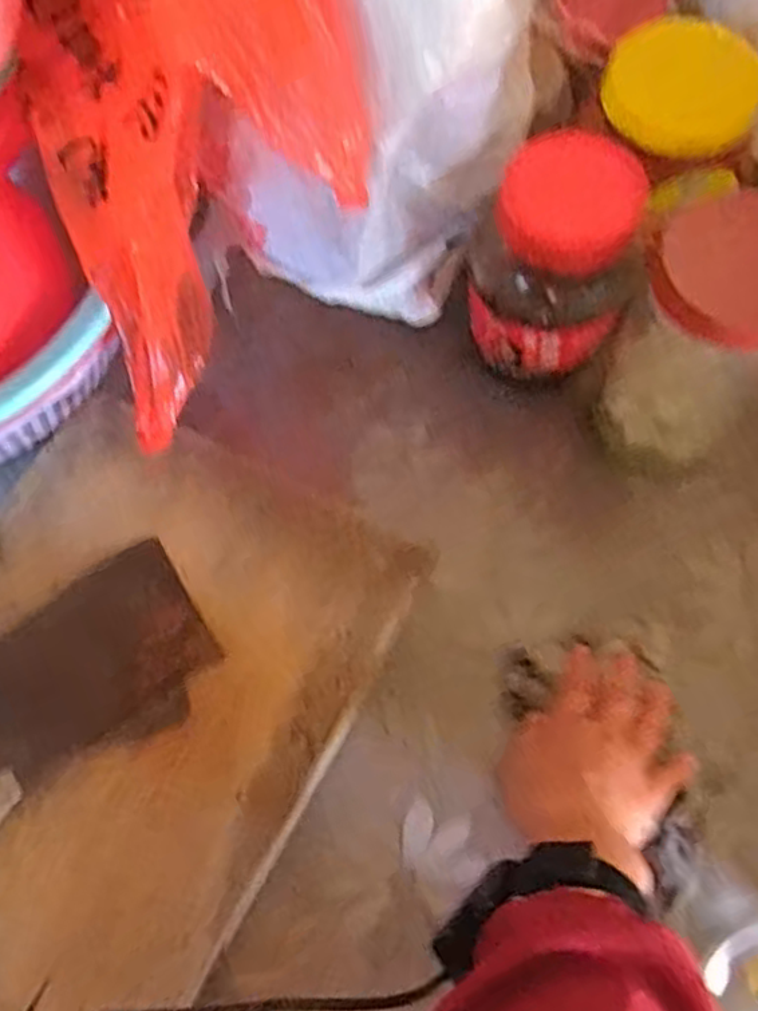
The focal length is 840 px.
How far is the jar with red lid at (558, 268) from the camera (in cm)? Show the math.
Edges: (614, 139), (500, 373)
True span ≈ 17.7 cm
Span in pixels = √((614 - 500)² + (373 - 139)²) = 260 px
Depth = focal length · true span / span in pixels = 840 · 17.7 / 260 = 57.2 cm
